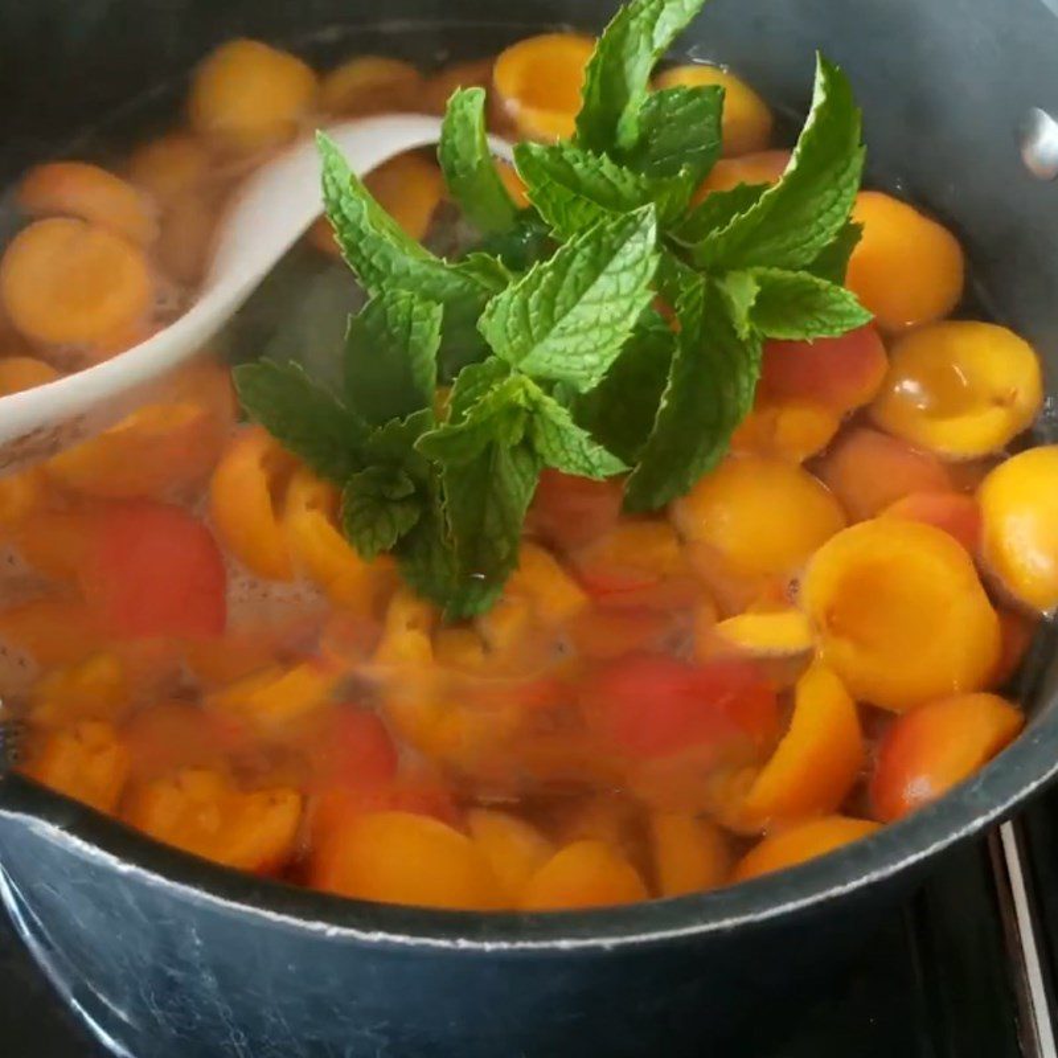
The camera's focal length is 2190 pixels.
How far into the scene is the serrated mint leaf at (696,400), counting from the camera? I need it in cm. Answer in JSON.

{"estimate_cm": 44.7}

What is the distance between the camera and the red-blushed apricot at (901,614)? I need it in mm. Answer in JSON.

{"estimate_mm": 452}

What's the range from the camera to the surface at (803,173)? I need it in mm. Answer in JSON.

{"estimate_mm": 435}

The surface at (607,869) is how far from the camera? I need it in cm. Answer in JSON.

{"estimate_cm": 42.2}

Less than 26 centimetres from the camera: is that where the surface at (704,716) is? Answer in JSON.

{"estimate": false}

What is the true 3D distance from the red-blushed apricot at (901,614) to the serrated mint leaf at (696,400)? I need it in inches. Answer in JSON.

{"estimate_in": 2.4}

